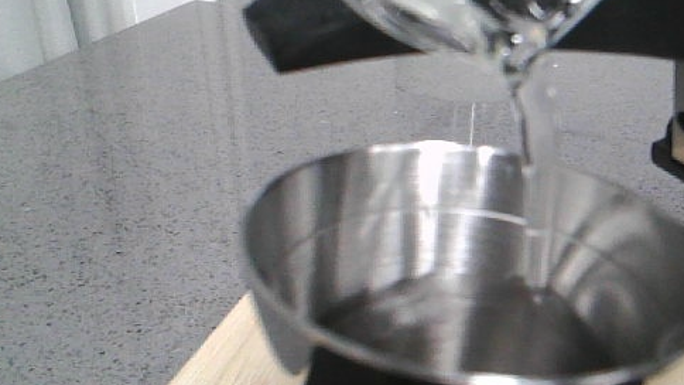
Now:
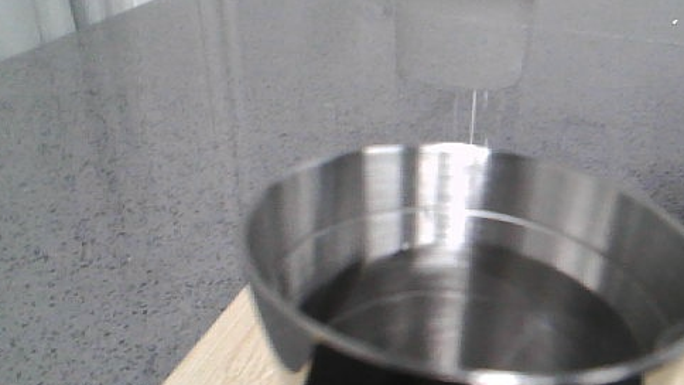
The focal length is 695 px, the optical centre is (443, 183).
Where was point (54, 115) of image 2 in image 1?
[55, 134]
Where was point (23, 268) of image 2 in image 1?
[22, 287]
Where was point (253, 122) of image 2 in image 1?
[249, 139]
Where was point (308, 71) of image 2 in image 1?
[305, 87]
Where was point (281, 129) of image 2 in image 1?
[277, 146]
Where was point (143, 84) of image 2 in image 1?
[142, 102]
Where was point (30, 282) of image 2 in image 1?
[28, 301]
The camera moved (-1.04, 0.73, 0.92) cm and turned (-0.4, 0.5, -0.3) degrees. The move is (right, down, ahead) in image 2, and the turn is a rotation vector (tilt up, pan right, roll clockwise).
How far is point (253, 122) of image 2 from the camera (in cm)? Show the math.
Same point in image 1: (249, 139)
Lens distortion: small
Corrected for the turn = (249, 139) rotated by (0.4, -0.5, 0.3) degrees = (243, 133)
Shift in y = 133 − 122 = 11 px
Pixels from centre = 133 − 183 = -50 px
Depth = (focal length × move down − pixels from centre × move ahead) ÷ shift = (695 × 0.73 − (-50) × 0.92) ÷ 11 = (507.35 − (-46)) ÷ 11 = 553.35 ÷ 11 = 50.3 cm
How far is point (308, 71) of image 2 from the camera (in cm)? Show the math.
Same point in image 1: (305, 87)
Lens distortion: small
Corrected for the turn = (305, 87) rotated by (0.4, -0.5, 0.3) degrees = (299, 81)
Shift in y = 81 − 71 = 10 px
Pixels from centre = 81 − 183 = -102 px
Depth = (focal length × move down − pixels from centre × move ahead) ÷ shift = (695 × 0.73 − (-102) × 0.92) ÷ 10 = (507.35 − (-93.84)) ÷ 10 = 601.19 ÷ 10 = 60.1 cm
